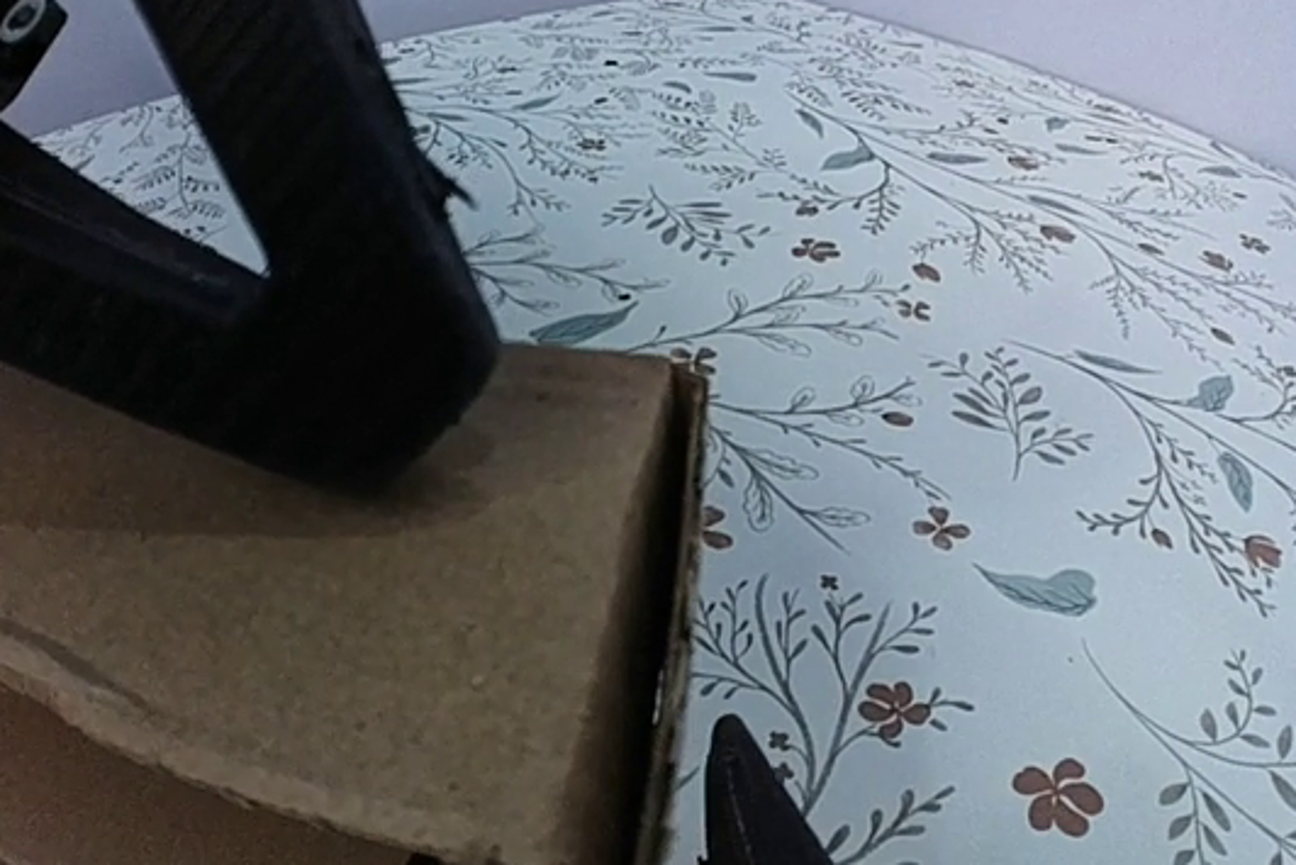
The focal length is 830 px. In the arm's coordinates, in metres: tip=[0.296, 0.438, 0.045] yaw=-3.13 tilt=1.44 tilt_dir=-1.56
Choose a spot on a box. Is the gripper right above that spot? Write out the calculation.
Box: at (266, 688)
Spot straight below the gripper: (612, 751)
Error right in the picture ≈ -0.020 m
Error up in the picture ≈ -0.025 m (measured parallel to the ground, though from here the point appears above the landing spot)
Picture right, in the arm's axes = (cos(yaw), sin(yaw)) = (cos(-3.13), sin(-3.13)) = (-1.000, -0.012)
Picture up, in the arm's axes = (-sin(yaw), cos(yaw)) = (0.012, -1.000)
Move = error right × picture right + error up × picture up = -0.020 × (-1.000, -0.012) + (-0.025) × (0.012, -1.000) = (0.020, 0.025) m
Target = tip + move = (0.296, 0.438) + (0.020, 0.025) = (0.316, 0.463) m
Length of the move = √(0.020² + 0.025²) = 0.032 m
Lined up (within 0.02 m)? 0.032 ≥ 0.02, so no
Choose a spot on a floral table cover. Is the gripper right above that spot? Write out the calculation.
Floral table cover: at (1034, 347)
Spot straight below the gripper: (612, 751)
Error right in the picture ≈ 0.130 m
Error up in the picture ≈ 0.138 m
Picture right, in the arm's axes = (cos(yaw), sin(yaw)) = (cos(-3.13), sin(-3.13)) = (-1.000, -0.012)
Picture up, in the arm's axes = (-sin(yaw), cos(yaw)) = (0.012, -1.000)
Move = error right × picture right + error up × picture up = 0.130 × (-1.000, -0.012) + 0.138 × (0.012, -1.000) = (-0.128, -0.140) m
Target = tip + move = (0.296, 0.438) + (-0.128, -0.140) = (0.168, 0.298) m
Length of the move = √((-0.128)² + (-0.140)²) = 0.190 m
Lined up (within 0.02 m)? 0.190 ≥ 0.02, so no
